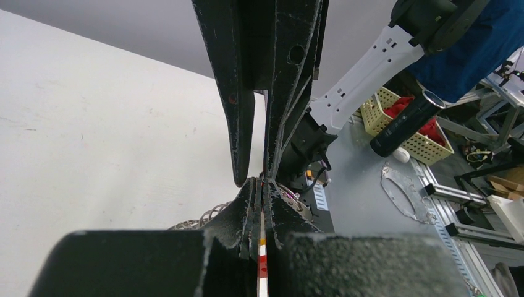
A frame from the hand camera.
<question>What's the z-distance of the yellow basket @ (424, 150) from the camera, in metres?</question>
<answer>About 0.859 metres.</answer>
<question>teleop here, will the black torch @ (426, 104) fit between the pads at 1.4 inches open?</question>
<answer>Nope.</answer>
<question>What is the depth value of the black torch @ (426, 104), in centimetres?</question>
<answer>About 68.0 centimetres.</answer>
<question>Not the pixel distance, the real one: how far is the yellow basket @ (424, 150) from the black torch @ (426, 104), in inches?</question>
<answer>About 9.3 inches.</answer>
